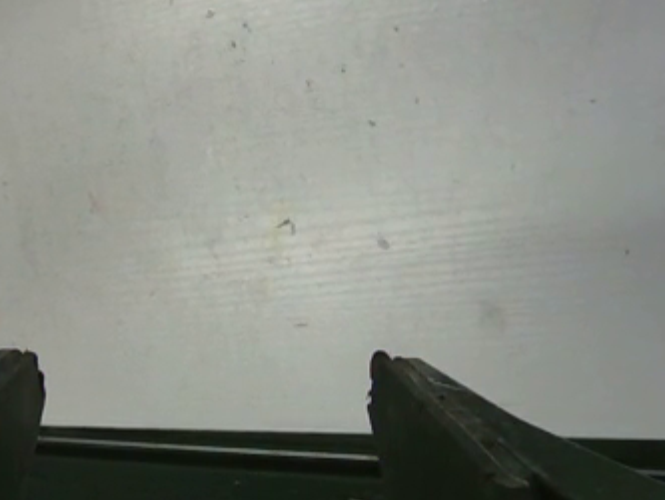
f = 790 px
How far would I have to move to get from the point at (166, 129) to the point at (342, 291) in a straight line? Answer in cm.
11.2 cm
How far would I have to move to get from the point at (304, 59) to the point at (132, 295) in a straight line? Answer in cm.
14.9 cm
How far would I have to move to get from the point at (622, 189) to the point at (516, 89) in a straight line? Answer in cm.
5.7 cm
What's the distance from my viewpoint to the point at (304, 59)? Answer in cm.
34.2 cm
